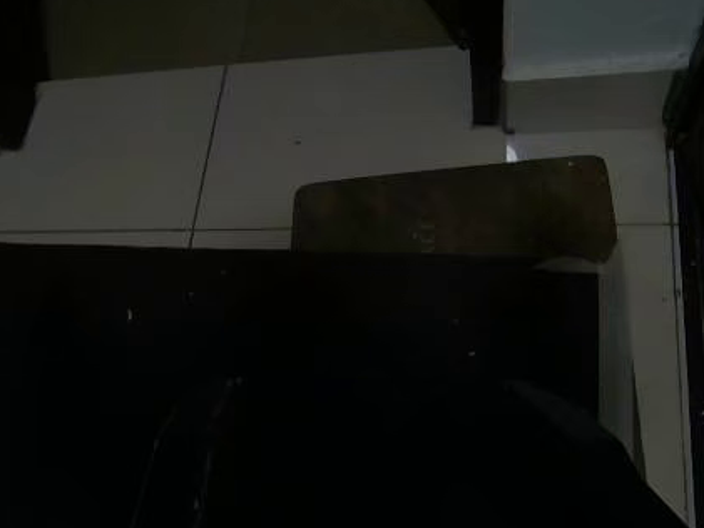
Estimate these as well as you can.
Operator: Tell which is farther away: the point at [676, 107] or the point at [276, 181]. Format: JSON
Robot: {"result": "point at [276, 181]"}
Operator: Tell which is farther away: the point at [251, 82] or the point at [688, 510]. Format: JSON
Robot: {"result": "point at [251, 82]"}
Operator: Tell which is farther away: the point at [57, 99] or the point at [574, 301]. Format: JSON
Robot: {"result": "point at [57, 99]"}
